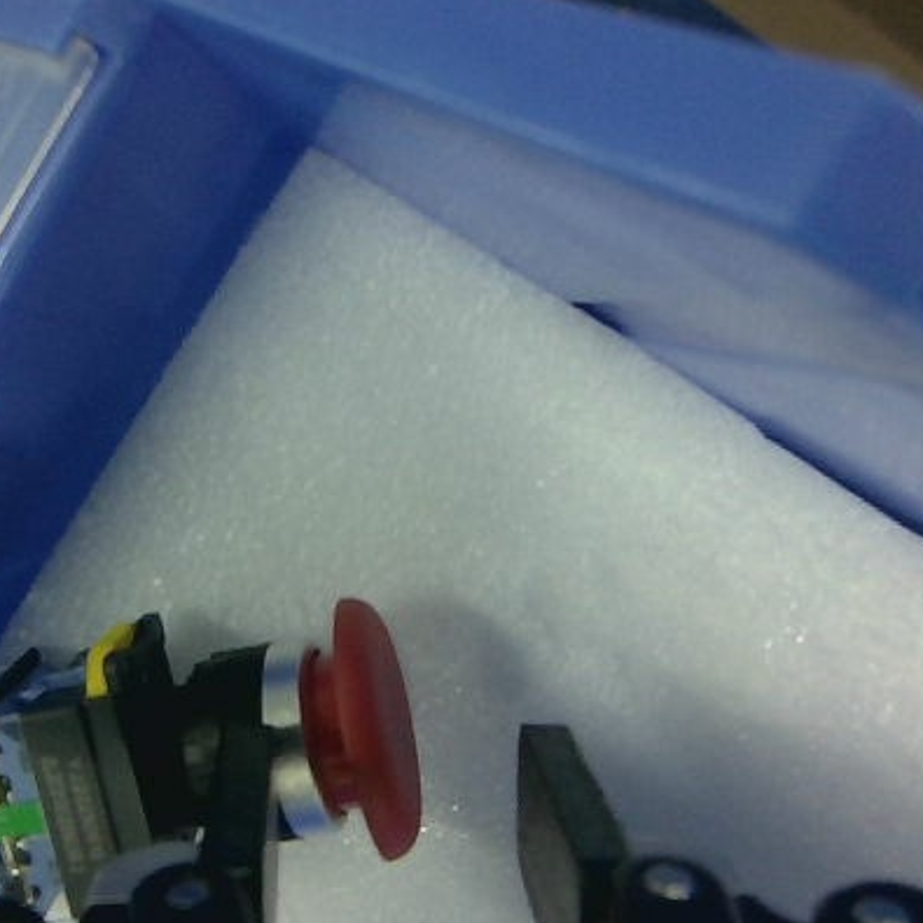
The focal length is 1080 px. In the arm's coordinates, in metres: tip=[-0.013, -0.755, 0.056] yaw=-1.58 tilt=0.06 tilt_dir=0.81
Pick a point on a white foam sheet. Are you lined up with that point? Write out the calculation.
White foam sheet: pixel (804, 704)
Where the gripper would land: (394, 794)
Error right in the picture ≈ 0.070 m
Error up in the picture ≈ 0.005 m
Picture right, in the arm's axes = (cos(yaw), sin(yaw)) = (cos(-1.58), sin(-1.58)) = (-0.009, -1.000)
Picture up, in the arm's axes = (-sin(yaw), cos(yaw)) = (1.000, -0.009)
Move = error right * picture right + error up * picture up = 0.070 * (-0.009, -1.000) + 0.005 * (1.000, -0.009) = (0.004, -0.070) m
Goal = tip + move = (-0.013, -0.755) + (0.004, -0.070) = (-0.009, -0.825) m
Length of the move = sqrt(0.004^2 + (-0.070)^2) = 0.070 m
Lined up (within 0.02 m)? 0.070 >= 0.02, so no
